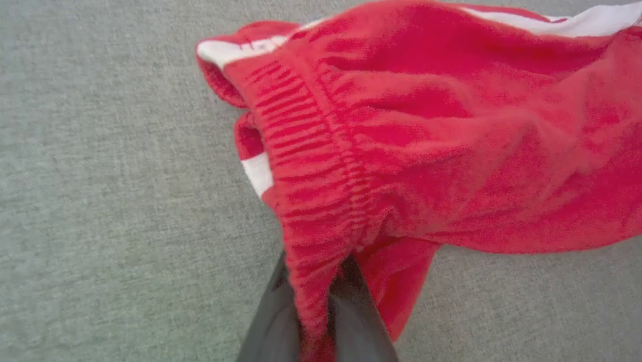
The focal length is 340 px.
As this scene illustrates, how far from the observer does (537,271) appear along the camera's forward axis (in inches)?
6.10

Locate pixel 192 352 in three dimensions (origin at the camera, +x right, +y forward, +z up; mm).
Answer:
(-40, 101, -53)

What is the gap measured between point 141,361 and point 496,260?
14.8 centimetres

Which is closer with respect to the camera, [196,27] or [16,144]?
[16,144]

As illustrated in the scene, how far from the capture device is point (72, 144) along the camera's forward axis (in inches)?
4.73

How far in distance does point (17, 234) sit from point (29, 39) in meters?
0.078

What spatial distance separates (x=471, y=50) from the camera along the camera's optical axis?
0.180m

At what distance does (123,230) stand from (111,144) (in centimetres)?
3.3

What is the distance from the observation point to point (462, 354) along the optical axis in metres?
0.127

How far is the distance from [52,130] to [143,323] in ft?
0.248

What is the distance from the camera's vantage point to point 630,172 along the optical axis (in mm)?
189

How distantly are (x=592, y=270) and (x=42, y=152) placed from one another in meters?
0.247

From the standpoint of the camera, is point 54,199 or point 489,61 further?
point 489,61

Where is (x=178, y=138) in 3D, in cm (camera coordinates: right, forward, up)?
(-5.3, 13.0, 1.6)

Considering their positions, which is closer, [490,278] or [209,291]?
[209,291]

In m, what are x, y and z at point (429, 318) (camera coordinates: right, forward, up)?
(0.044, 0.130, -0.055)

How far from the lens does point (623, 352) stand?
147mm

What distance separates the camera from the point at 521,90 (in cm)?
18.8

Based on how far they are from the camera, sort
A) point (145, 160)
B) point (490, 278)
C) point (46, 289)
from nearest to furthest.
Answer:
point (46, 289)
point (145, 160)
point (490, 278)

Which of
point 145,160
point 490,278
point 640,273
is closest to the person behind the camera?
point 145,160

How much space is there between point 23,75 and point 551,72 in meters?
0.265

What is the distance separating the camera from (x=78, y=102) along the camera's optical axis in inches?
4.99

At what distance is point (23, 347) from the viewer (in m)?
0.091
